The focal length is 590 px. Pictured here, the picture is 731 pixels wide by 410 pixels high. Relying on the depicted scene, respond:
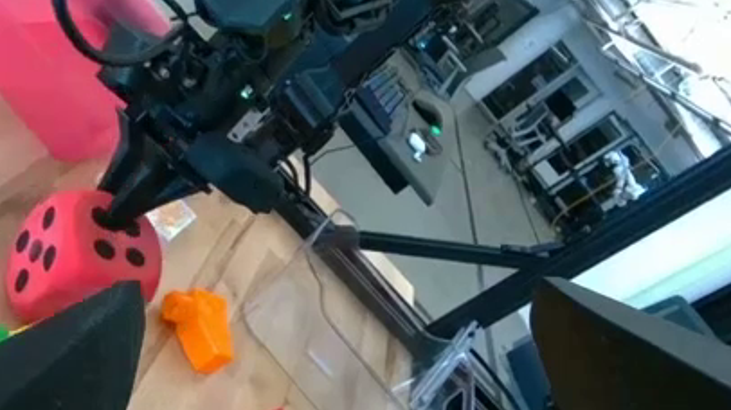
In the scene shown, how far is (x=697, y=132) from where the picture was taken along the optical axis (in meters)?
5.123

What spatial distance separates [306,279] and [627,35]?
16.926 feet

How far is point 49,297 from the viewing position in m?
0.358

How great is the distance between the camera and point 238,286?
61.3 cm

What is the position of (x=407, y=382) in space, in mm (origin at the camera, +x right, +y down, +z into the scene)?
(53, 236, 792)

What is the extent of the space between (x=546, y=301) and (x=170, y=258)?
19.56 inches

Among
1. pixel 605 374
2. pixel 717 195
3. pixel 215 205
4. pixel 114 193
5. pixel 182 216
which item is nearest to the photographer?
pixel 605 374

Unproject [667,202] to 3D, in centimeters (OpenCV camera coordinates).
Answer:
(35.1, -0.3, 73.7)

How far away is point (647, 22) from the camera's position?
510.0cm

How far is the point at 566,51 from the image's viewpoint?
5.240 m

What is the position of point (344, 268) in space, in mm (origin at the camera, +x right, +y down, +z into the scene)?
(-32, 89, 818)

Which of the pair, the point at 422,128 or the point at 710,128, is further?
the point at 710,128

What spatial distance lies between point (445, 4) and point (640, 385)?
23.56 inches

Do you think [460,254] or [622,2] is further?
[622,2]

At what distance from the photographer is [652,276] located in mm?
3971

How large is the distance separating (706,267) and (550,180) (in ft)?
5.225

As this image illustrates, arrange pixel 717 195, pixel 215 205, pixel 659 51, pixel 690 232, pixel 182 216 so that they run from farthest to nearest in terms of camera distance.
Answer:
1. pixel 659 51
2. pixel 690 232
3. pixel 717 195
4. pixel 215 205
5. pixel 182 216

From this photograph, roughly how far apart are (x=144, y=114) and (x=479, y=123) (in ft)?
16.907

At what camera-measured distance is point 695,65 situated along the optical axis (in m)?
5.070

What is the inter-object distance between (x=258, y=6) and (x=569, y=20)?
537.9 centimetres

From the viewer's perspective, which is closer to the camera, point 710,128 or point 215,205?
point 215,205

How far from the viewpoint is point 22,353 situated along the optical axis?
7.0 cm

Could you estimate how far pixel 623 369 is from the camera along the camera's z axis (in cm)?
8.7
